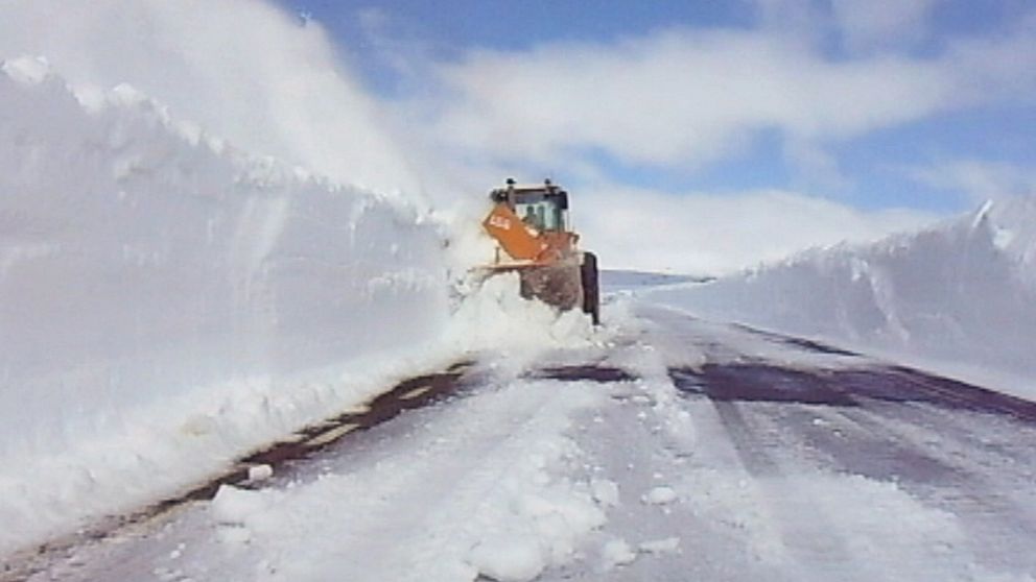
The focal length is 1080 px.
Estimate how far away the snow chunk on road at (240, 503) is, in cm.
527.7
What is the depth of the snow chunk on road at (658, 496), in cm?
550.4
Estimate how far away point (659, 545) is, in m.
4.617
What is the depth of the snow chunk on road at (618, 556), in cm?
447.7
